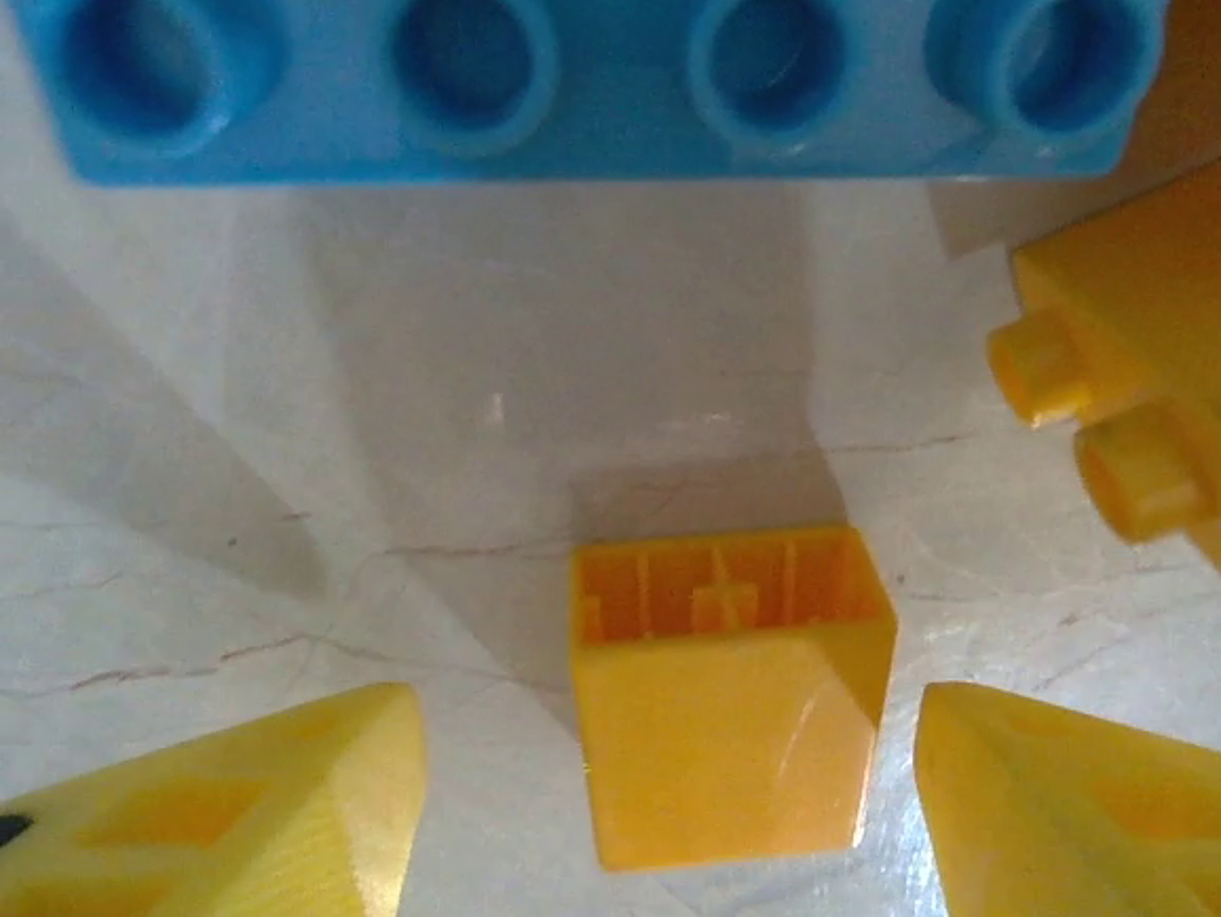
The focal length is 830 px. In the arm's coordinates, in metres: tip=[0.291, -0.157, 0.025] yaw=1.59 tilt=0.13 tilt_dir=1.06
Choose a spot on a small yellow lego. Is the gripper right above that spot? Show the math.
Small yellow lego: at (725, 696)
Spot straight below the gripper: (670, 726)
Gap right in the picture ≈ 0.004 m
Gap up in the picture ≈ 0.012 m
Picture right, in the arm's axes = (cos(yaw), sin(yaw)) = (cos(1.59), sin(1.59)) = (-0.019, 1.000)
Picture up, in the arm's axes = (-sin(yaw), cos(yaw)) = (-1.000, -0.019)
Move = gap right × picture right + gap up × picture up = 0.004 × (-0.019, 1.000) + 0.012 × (-1.000, -0.019) = (-0.012, 0.004) m
Goal = tip + move = (0.291, -0.157) + (-0.012, 0.004) = (0.279, -0.153) m
Length of the move = √((-0.012)² + 0.004²) = 0.013 m
Lined up (within 0.02 m)? 0.013 < 0.02, so yes
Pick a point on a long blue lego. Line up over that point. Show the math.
Long blue lego: at (613, 30)
Spot straight below the gripper: (670, 726)
Gap right in the picture ≈ -0.005 m
Gap up in the picture ≈ 0.072 m
Picture right, in the arm's axes = (cos(yaw), sin(yaw)) = (cos(1.59), sin(1.59)) = (-0.019, 1.000)
Picture up, in the arm's axes = (-sin(yaw), cos(yaw)) = (-1.000, -0.019)
Move = gap right × picture right + gap up × picture up = -0.005 × (-0.019, 1.000) + 0.072 × (-1.000, -0.019) = (-0.072, -0.006) m
Goal = tip + move = (0.291, -0.157) + (-0.072, -0.006) = (0.219, -0.163) m
Length of the move = √((-0.072)² + (-0.006)²) = 0.072 m
Lined up already (within 0.02 m)? 0.072 ≥ 0.02, so no
